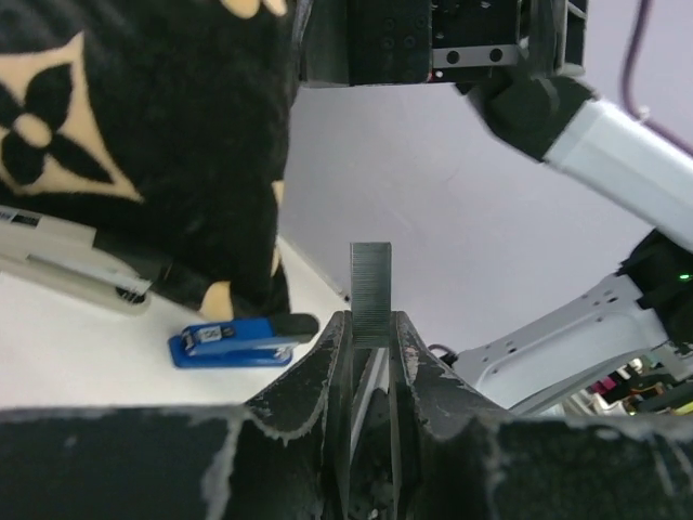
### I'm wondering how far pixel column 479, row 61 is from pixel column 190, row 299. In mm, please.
roughly 380 millimeters

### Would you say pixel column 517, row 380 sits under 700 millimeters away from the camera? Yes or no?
yes

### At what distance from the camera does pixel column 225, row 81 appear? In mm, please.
roughly 438 millimeters

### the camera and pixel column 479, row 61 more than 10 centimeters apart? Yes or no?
yes

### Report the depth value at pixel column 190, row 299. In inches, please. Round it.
roughly 19 inches

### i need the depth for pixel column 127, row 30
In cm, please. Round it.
roughly 39 centimeters

